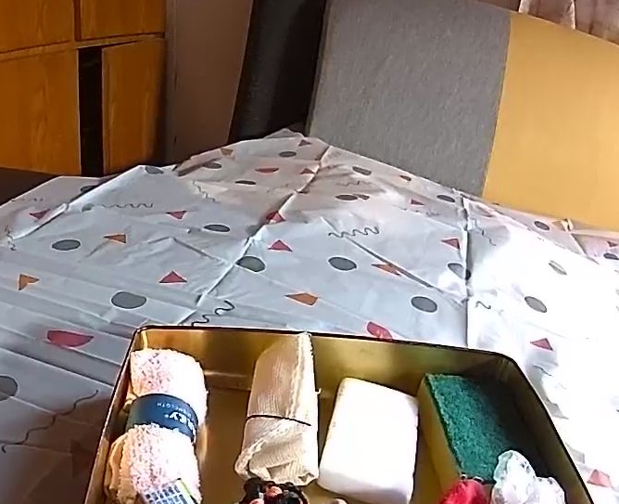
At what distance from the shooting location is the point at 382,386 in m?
0.398

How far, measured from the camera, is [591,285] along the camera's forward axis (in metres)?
0.734

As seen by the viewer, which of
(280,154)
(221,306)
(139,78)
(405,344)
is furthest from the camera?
(139,78)

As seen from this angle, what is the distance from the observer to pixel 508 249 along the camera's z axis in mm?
717

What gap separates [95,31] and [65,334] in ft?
3.343

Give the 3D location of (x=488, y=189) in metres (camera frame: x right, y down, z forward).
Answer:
(0.358, -0.131, 1.086)

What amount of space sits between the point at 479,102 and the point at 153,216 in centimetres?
71.7

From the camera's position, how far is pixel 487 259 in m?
0.691

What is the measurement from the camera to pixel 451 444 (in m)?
0.333

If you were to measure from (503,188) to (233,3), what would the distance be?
0.841m

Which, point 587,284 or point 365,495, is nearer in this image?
point 365,495

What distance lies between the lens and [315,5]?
1226 mm

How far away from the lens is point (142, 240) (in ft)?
1.961

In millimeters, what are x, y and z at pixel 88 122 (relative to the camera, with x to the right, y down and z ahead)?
(-491, -317, 1239)

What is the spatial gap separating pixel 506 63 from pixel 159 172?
711mm

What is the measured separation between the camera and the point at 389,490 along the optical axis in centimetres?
30.5

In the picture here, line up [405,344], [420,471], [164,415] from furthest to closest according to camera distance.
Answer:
[405,344], [420,471], [164,415]

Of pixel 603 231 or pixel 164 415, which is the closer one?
pixel 164 415

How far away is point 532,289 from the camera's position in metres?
0.671

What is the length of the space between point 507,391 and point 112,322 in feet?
1.038

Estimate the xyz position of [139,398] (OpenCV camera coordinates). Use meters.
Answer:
(-0.098, 0.085, 0.312)

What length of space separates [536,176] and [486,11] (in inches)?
13.44

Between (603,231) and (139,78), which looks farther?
(139,78)
